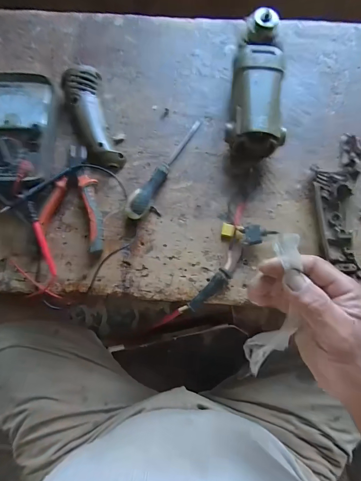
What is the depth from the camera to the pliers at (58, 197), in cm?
41.3
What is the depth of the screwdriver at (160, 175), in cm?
43.1
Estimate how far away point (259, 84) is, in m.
0.39
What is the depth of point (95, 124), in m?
0.43
